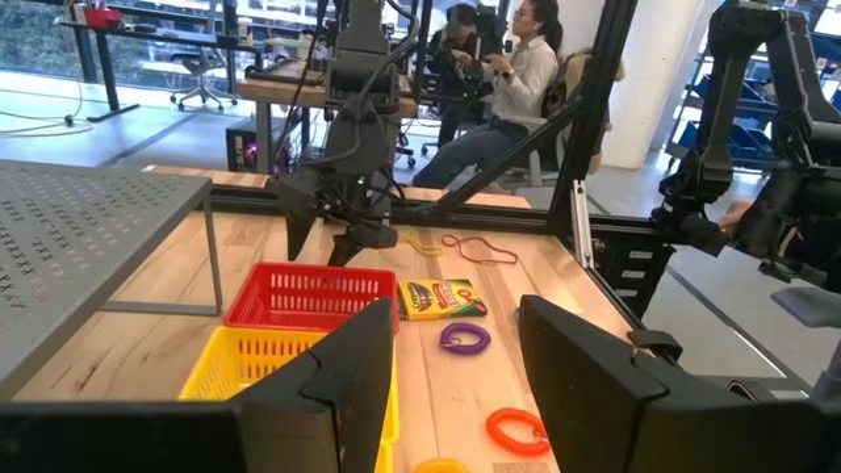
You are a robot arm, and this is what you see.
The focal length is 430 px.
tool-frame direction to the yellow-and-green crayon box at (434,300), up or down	down
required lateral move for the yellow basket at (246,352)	left
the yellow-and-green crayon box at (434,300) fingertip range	16.3 inches
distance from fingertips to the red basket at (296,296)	15.6 inches
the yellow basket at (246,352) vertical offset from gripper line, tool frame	down: 6.4 inches
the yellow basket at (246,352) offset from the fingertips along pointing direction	8.5 inches
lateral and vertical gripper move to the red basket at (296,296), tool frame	left: 6.0 inches / down: 6.5 inches
